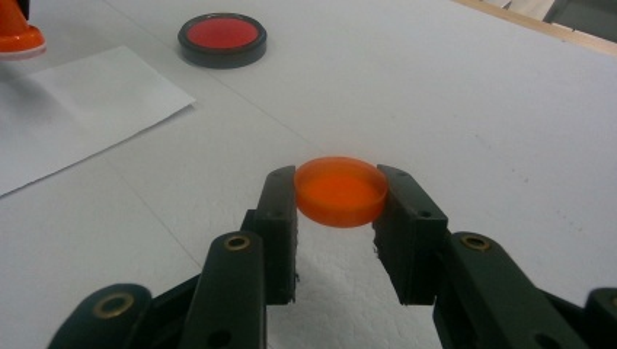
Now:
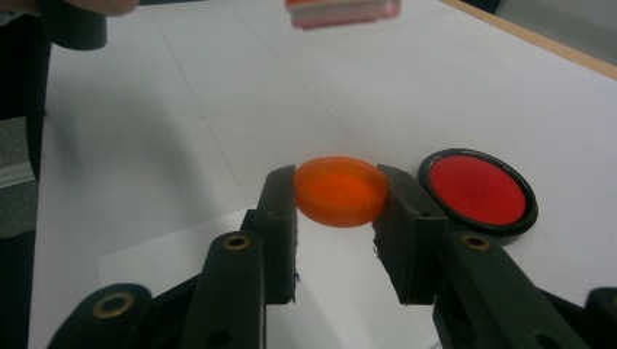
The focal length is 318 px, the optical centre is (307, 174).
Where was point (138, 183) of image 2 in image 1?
out of view
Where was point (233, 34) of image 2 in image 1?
out of view
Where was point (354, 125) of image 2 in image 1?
[139, 16]
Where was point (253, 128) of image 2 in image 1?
[39, 26]
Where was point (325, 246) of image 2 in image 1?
[97, 85]
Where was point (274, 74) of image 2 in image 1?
out of view
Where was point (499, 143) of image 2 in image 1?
[262, 14]
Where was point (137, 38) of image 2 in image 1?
out of view
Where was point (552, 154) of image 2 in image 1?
[300, 16]
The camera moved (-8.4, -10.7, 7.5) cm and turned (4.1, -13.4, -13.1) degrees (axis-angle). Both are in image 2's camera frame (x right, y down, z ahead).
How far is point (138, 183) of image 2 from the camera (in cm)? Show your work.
In image 1: out of view, so can't triangulate
Depth ≈ 19.3 cm
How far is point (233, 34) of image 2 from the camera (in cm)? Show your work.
In image 1: out of view, so can't triangulate
Depth ≈ 34.0 cm
